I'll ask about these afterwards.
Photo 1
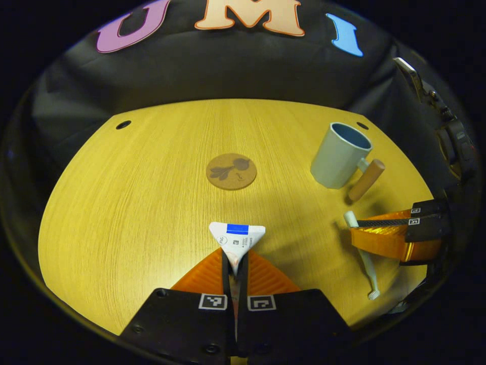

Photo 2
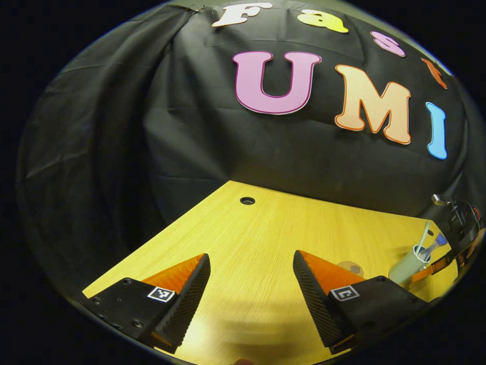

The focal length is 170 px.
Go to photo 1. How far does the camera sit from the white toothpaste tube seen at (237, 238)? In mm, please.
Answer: 129 millimetres
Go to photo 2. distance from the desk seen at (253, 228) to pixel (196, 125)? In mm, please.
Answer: 523 millimetres
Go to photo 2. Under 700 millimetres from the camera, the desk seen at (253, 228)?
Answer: Yes
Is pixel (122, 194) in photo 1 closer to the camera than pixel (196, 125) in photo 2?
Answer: Yes
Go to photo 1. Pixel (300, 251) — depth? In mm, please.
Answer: 181 millimetres
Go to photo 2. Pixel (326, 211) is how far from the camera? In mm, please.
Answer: 557 millimetres
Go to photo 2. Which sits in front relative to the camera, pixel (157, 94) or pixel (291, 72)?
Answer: Pixel (291, 72)
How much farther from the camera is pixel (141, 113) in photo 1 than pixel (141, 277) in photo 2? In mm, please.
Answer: 194 millimetres
